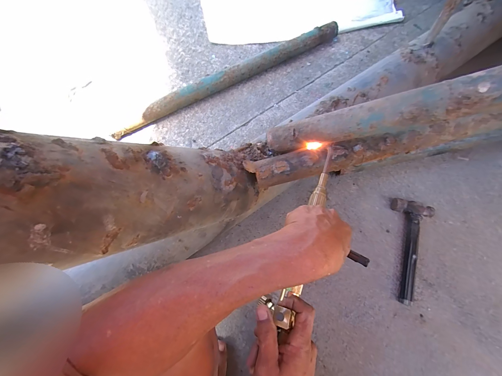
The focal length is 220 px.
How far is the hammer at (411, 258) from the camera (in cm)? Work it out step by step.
Edge pixels: (422, 204), (398, 301)
Real size across the line of sight ≈ 27.0 cm
Size in pixels = √((422 − 398)² + (301 − 204)²) = 100 px
Distance = focal length × real size / size in pixels = 220 × 27.0 / 100 = 59.4 cm
